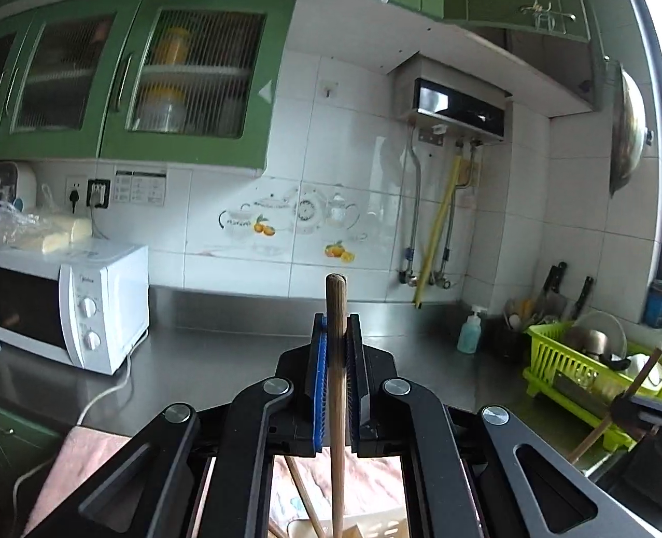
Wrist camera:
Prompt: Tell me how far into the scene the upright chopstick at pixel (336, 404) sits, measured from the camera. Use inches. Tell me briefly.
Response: From where the picture was taken, the upright chopstick at pixel (336, 404) is about 4.5in away.

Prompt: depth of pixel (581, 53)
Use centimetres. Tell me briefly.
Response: The estimated depth of pixel (581, 53) from the camera is 68.6cm.

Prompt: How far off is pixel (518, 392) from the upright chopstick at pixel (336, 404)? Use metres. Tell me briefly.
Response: The actual distance between the upright chopstick at pixel (336, 404) and pixel (518, 392) is close to 0.848m.

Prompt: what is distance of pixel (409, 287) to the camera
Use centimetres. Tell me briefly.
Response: Relative to the camera, pixel (409, 287) sits at a depth of 109.8cm.

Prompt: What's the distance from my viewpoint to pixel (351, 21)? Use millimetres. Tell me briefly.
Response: In camera coordinates, pixel (351, 21) has a depth of 597mm.

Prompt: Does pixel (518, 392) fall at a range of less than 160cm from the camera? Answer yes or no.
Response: Yes.

